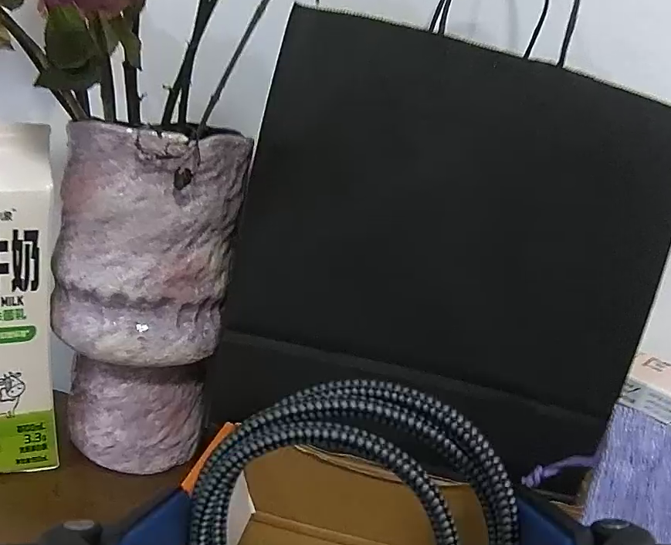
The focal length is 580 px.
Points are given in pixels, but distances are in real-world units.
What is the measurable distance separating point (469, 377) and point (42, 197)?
0.916ft

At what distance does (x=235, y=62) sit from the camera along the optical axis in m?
0.410

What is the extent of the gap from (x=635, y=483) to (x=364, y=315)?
0.186 meters

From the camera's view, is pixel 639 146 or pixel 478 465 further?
pixel 639 146

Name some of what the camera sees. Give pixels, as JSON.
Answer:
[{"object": "coiled braided cable", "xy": [353, 519]}]

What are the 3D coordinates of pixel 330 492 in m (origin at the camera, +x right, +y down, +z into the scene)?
(-0.004, 0.138, 0.344)

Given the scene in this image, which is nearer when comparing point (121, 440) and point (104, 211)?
point (104, 211)

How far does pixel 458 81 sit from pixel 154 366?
24.8cm

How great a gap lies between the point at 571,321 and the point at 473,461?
222 mm

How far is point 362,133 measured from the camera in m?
0.317

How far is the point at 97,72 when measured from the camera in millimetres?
312

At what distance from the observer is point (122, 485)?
363 millimetres

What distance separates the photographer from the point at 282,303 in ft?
1.114

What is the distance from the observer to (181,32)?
41.7cm

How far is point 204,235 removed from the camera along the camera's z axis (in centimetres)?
34.4

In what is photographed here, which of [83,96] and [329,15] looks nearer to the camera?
[329,15]

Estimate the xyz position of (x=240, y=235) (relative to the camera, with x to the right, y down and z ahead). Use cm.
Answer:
(-5.5, -2.2, 33.4)

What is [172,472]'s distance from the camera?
15.32 inches
